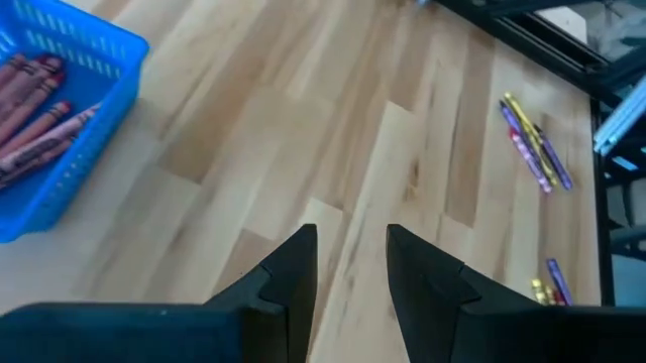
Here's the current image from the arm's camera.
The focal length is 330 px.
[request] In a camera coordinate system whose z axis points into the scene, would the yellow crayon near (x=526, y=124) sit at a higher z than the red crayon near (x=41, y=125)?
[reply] yes
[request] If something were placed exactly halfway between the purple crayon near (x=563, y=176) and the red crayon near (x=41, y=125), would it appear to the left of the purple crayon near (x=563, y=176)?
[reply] yes
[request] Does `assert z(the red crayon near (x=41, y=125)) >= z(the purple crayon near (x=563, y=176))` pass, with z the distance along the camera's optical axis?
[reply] no
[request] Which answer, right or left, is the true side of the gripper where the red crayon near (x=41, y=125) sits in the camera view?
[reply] left
